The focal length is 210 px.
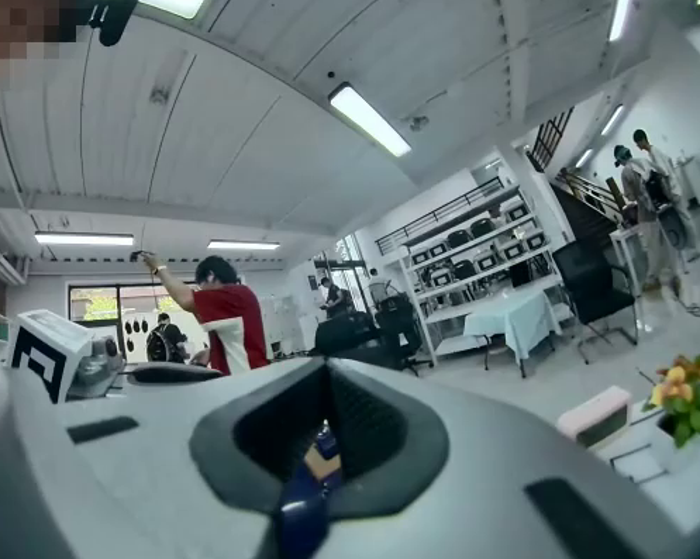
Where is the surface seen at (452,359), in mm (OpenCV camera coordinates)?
(1418, 1118, 2768)

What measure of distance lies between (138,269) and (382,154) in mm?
4443

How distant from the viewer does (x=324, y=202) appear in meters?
3.132

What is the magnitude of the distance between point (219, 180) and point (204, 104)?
94.8 centimetres

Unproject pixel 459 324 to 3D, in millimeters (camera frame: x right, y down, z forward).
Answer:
(2000, 842, 3698)

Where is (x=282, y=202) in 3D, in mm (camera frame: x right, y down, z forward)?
(-943, -1082, 2757)

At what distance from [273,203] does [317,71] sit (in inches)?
72.87

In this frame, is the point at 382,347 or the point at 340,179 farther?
the point at 340,179

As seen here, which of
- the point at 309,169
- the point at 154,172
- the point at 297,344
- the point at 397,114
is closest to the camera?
the point at 154,172

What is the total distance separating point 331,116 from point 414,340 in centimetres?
270.7

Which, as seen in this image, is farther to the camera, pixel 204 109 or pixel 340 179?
pixel 340 179

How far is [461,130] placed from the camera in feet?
7.635

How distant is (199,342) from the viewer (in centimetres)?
358.1

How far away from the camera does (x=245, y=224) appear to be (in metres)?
2.761

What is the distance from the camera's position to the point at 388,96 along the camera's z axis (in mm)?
1589

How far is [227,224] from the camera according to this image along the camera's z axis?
2536 mm

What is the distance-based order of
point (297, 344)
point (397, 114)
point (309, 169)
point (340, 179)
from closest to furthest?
point (397, 114)
point (309, 169)
point (340, 179)
point (297, 344)

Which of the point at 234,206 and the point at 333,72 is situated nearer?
the point at 333,72

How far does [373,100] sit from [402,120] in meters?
0.491

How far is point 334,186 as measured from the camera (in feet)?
9.235

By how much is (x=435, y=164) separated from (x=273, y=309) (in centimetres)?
420.0

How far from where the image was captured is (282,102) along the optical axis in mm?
1337

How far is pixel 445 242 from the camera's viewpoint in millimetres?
2810
